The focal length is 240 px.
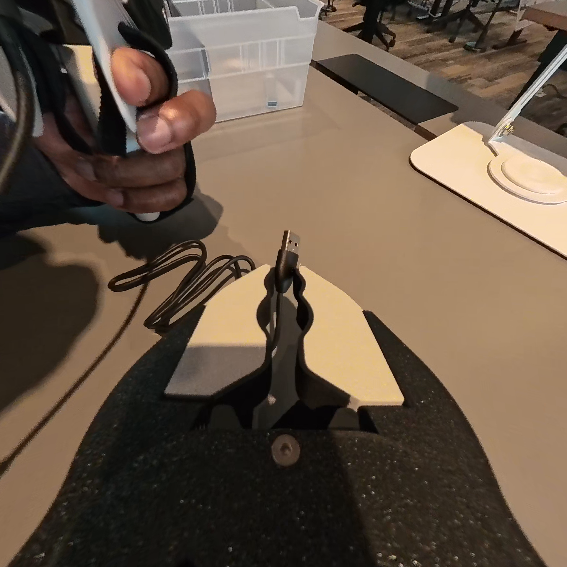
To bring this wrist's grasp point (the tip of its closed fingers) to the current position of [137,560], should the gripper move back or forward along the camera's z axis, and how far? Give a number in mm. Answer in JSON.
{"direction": "back", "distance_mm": 108}

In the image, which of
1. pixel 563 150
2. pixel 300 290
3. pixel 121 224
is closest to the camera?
pixel 300 290

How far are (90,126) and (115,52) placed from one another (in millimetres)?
60

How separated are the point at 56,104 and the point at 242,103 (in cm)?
26.0

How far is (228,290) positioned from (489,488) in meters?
0.10

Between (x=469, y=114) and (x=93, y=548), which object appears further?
(x=469, y=114)

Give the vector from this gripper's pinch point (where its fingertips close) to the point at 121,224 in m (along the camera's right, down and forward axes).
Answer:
(-0.156, -0.048, 0.084)

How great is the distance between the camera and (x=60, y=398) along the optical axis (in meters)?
0.15

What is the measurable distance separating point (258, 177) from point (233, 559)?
0.29 m

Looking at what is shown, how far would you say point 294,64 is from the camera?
0.30 metres

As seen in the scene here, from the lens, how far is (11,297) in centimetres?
18.7

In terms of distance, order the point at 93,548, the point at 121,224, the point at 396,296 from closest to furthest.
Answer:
the point at 93,548 < the point at 396,296 < the point at 121,224

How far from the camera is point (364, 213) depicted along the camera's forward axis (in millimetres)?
244

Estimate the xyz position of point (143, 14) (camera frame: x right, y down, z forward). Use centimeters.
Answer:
(-6.6, -12.7, 11.2)

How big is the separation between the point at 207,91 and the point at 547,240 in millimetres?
401

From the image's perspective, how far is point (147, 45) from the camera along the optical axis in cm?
11.5

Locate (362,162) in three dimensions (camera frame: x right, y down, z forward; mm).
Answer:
(95, -147, 289)

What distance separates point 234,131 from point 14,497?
379 millimetres

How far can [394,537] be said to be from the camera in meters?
0.04

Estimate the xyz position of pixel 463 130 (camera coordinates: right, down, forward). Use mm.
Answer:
(246, -209, 324)

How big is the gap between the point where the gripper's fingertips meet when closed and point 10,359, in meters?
0.20

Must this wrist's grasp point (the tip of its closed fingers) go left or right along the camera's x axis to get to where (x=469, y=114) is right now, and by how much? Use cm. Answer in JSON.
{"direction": "right", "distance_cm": 27.8}

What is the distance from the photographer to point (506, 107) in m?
2.04

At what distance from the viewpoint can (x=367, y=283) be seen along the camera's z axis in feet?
0.66

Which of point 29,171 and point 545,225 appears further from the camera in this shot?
point 545,225

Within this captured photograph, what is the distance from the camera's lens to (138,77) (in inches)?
3.93
